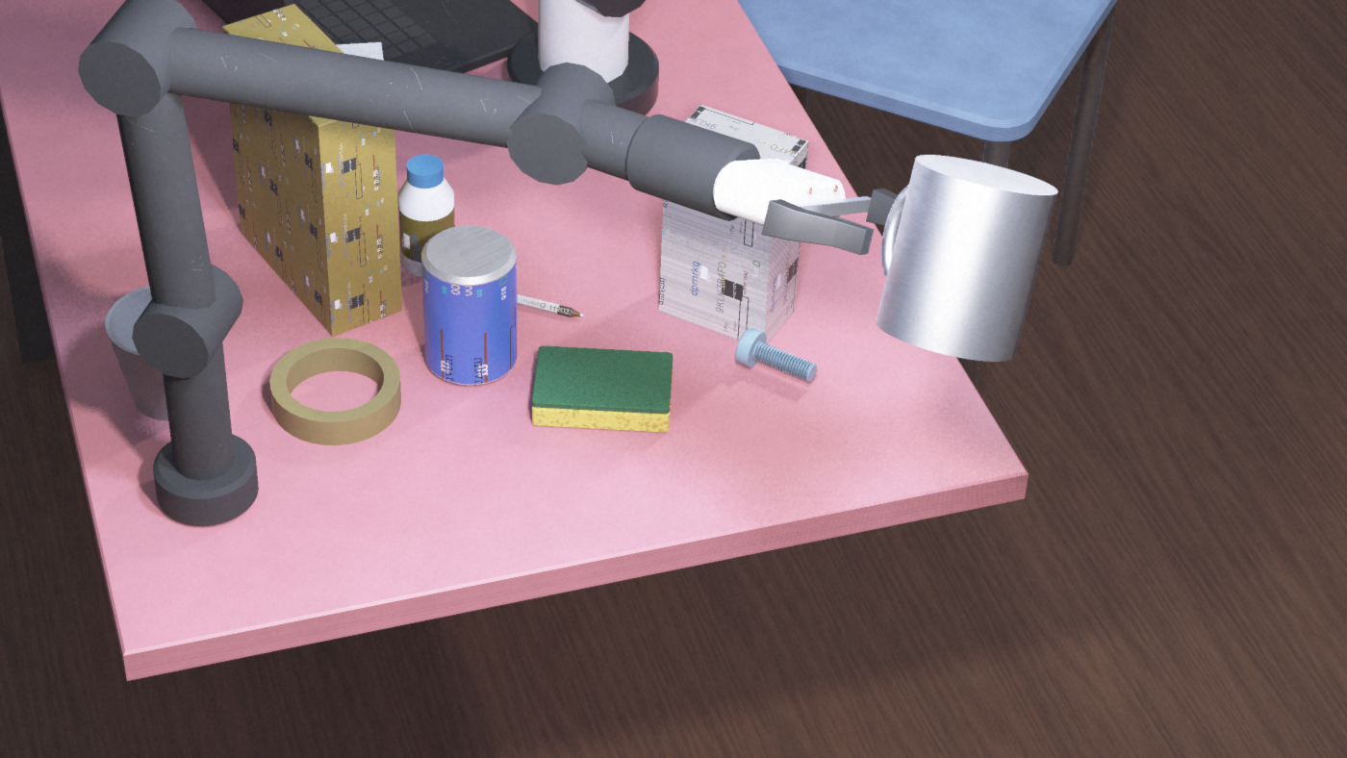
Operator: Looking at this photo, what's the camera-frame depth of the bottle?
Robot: about 2.14 meters
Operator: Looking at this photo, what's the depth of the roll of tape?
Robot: about 2.01 meters
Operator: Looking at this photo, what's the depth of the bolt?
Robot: about 2.09 meters
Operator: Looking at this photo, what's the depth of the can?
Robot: about 2.03 meters
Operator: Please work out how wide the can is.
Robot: about 0.07 meters
